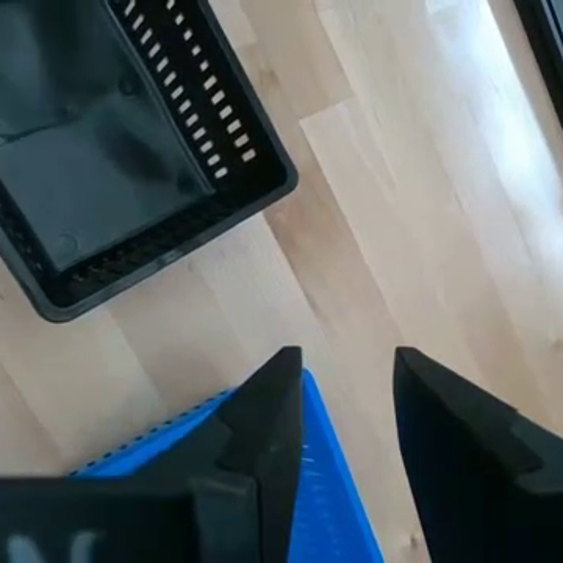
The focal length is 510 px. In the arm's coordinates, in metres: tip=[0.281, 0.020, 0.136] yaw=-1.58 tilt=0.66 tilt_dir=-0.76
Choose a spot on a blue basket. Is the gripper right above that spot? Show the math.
Blue basket: pixel (330, 532)
Where the gripper would land: (181, 351)
Error right in the image ≈ 0.061 m
Error up in the image ≈ -0.081 m
Image right, in the arm's axes = (cos(yaw), sin(yaw)) = (cos(-1.58), sin(-1.58)) = (-0.009, -1.000)
Image up, in the arm's axes = (-sin(yaw), cos(yaw)) = (1.000, -0.009)
Move = error right * image right + error up * image up = 0.061 * (-0.009, -1.000) + (-0.081) * (1.000, -0.009) = (-0.082, -0.060) m
New position = tip + move = (0.281, 0.020) + (-0.082, -0.060) = (0.199, -0.040) m
Distance to move = sqrt((-0.082)^2 + (-0.060)^2) = 0.102 m
Lined up (within 0.02 m)? 0.102 >= 0.02, so no
